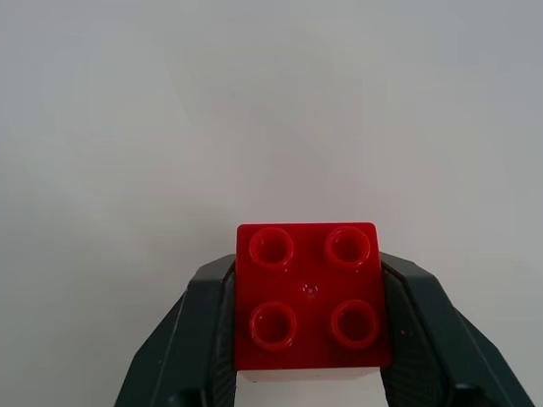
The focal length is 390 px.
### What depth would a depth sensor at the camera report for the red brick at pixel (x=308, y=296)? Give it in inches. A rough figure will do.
3

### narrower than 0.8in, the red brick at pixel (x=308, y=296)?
no

